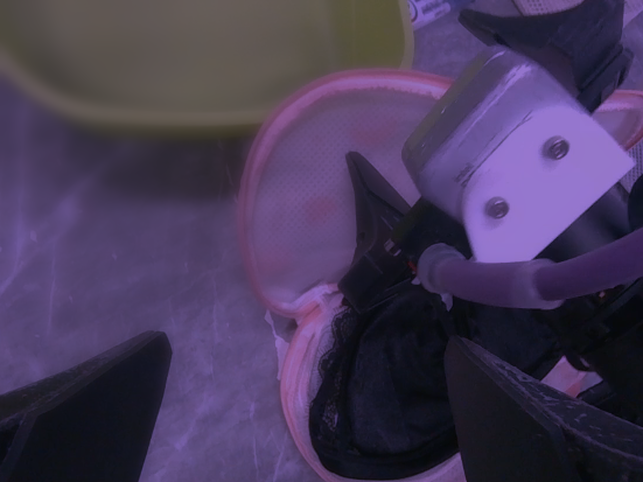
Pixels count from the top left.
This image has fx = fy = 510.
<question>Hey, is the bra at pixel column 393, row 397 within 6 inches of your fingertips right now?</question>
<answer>No</answer>
